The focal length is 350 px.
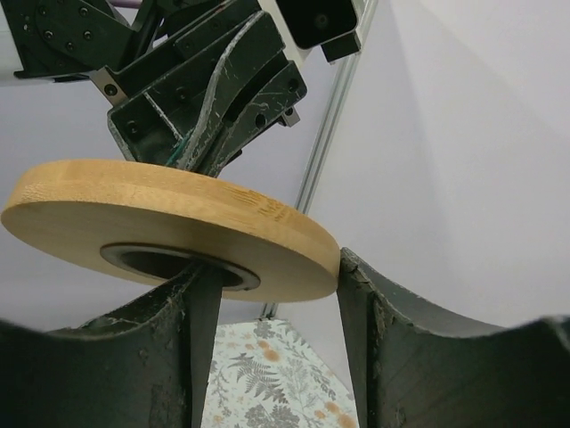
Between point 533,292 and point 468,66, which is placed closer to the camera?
point 533,292

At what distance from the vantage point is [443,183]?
64.4cm

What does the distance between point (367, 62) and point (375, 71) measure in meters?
0.040

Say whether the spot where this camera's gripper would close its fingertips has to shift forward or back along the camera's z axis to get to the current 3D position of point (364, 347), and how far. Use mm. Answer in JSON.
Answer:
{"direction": "back", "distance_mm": 48}

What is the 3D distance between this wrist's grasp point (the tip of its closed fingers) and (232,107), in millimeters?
75

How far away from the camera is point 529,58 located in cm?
54.9

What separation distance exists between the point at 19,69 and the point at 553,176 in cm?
64.1

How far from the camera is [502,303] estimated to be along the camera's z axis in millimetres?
547

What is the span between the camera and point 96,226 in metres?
0.099

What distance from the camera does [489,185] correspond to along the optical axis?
1.904 feet

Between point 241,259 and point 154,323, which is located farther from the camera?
point 241,259

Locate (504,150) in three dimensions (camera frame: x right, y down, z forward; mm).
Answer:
(363, -107, 567)

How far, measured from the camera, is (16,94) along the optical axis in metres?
0.545

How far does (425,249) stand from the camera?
0.662 m

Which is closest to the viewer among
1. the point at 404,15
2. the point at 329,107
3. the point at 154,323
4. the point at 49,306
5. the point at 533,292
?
the point at 154,323

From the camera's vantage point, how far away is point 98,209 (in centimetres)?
8.6

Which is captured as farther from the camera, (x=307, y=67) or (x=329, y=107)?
(x=329, y=107)

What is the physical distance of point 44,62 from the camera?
0.223 m

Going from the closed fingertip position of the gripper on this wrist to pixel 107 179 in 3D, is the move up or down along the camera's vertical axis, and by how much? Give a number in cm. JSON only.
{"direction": "up", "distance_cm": 2.6}

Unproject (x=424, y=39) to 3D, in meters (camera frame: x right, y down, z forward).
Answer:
(0.286, -0.356, 0.702)

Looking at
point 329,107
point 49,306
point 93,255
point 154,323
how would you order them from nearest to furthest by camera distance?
point 154,323
point 93,255
point 49,306
point 329,107

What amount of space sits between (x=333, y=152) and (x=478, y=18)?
0.397m

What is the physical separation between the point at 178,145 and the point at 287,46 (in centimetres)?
11.1

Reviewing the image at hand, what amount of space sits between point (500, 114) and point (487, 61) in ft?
0.333

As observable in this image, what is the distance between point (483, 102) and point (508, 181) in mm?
147

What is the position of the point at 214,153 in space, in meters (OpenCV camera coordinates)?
(-0.029, -0.026, 0.146)

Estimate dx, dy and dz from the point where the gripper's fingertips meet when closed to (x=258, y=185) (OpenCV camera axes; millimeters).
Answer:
(-58, -89, 704)
